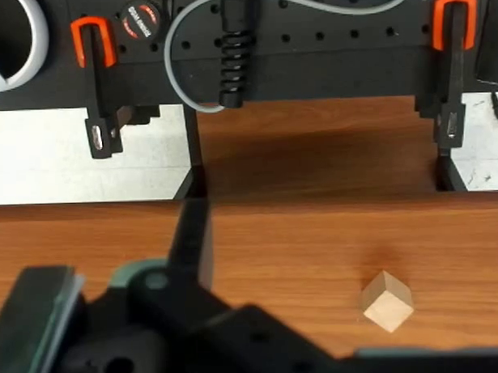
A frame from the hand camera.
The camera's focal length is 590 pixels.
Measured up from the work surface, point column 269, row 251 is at 0 centimeters.
